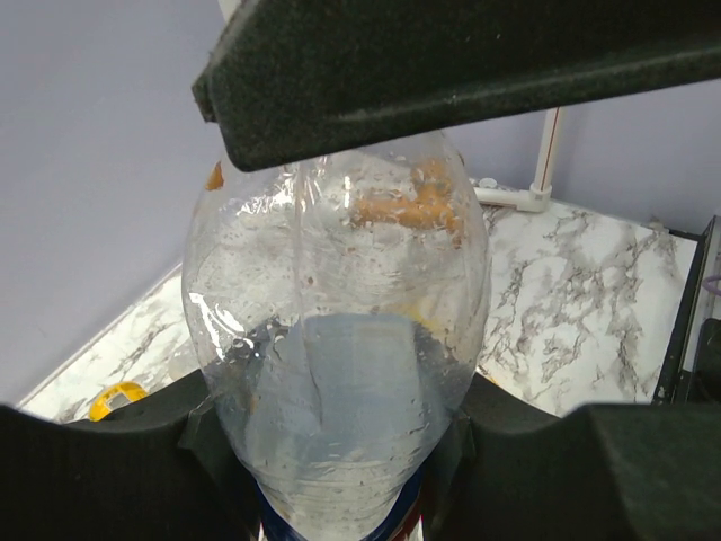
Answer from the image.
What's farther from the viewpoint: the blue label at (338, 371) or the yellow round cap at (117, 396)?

The yellow round cap.

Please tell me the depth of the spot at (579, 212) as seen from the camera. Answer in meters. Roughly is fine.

0.73 meters.

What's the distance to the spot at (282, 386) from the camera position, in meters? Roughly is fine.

0.08 meters.

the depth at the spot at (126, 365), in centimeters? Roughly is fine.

64 centimeters.

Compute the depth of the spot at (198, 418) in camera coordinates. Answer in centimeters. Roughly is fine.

8 centimeters.

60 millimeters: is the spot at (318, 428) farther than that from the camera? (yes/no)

Yes.

